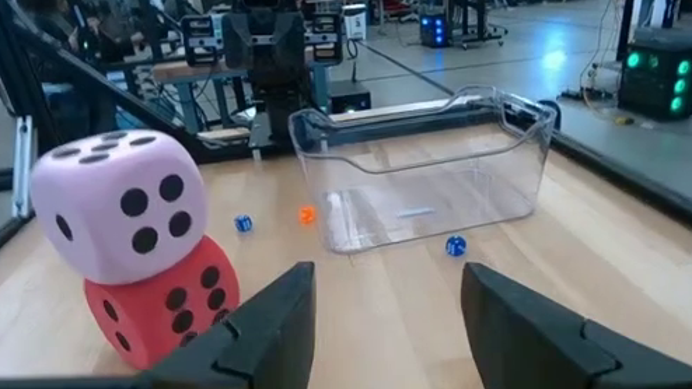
Suppose a camera move to centre the red die at (153, 312) is too small. Which side of centre will the red die at (153, 312) still be on, left or right?
Answer:
left
Sliding the small blue die at (455, 246) straight sideways in the image until it meets the pink die at (116, 184), which direction would it travel: right or left?
Answer:
left
If the camera fired its flash, would the small blue die at (455, 246) catch less of that light than the pink die at (116, 184)?
Answer:
yes
With pixel x increasing to the right, is the pink die at (116, 184)'s x-coordinate minus the image centre's x negative or positive?
Answer:
negative
A point one quarter of the way from the small blue die at (455, 246) toward the red die at (153, 312) lies on which side of the small blue die at (455, 246), left or right?
Answer:
left
